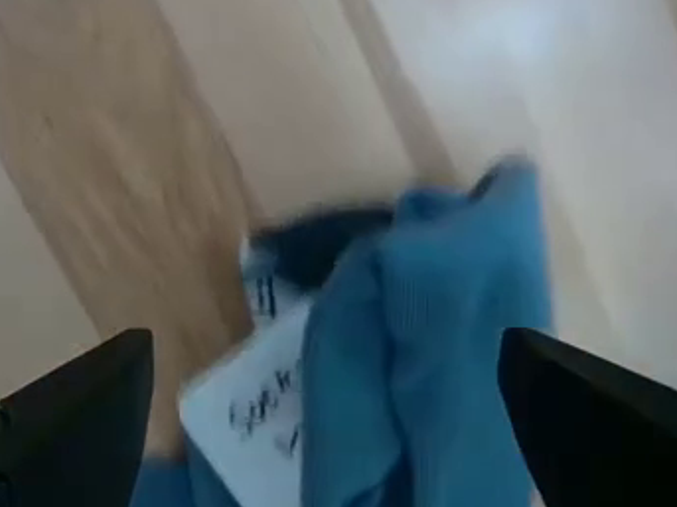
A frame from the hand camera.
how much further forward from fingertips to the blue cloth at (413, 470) around 1 centimeter
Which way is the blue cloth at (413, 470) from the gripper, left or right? right
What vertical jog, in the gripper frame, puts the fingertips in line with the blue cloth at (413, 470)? 1.2 inches down
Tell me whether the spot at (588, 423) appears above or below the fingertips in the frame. below
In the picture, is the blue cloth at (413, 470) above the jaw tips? no
